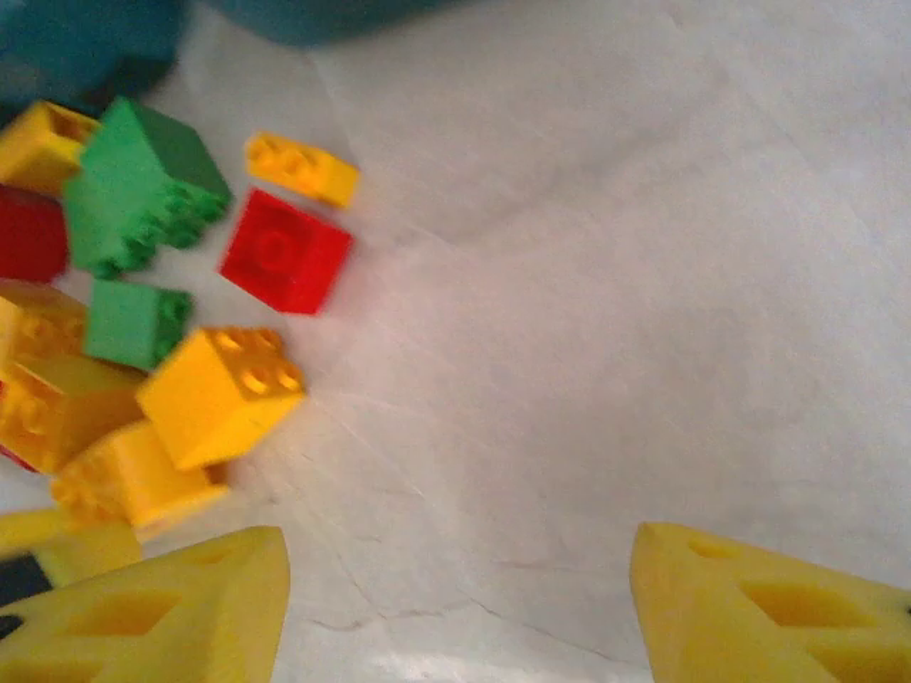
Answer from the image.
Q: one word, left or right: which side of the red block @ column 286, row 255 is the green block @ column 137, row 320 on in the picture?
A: left
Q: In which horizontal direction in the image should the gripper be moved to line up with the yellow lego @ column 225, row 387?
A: left
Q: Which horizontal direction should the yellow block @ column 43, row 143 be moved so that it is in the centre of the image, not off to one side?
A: right
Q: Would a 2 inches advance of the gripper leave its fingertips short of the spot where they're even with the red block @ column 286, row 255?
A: Yes.
